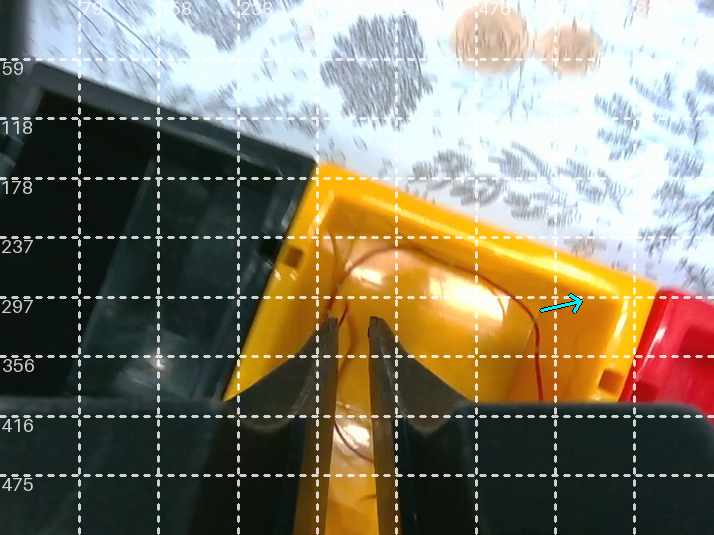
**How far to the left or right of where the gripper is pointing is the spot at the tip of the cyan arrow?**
right by 3.1 inches

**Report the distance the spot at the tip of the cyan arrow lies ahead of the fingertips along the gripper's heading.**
0.3 inches

